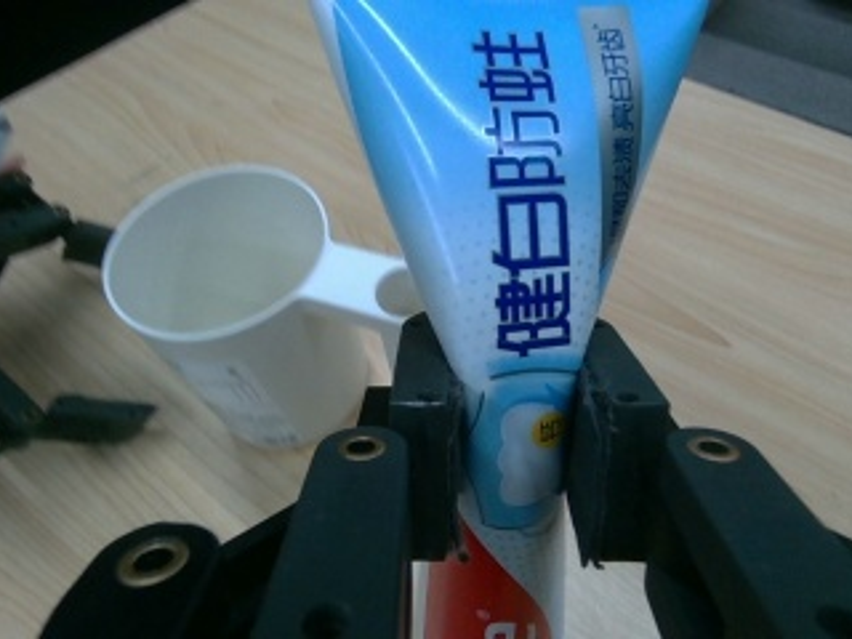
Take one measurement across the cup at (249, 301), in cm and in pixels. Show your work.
Actual size ≈ 7.1 cm
Edge pixels: (188, 379), (323, 211)
Apparent size = √((323 − 188)² + (379 − 211)²) = 216 px
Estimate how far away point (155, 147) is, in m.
0.373
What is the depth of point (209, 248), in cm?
22.5
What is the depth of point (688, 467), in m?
0.067
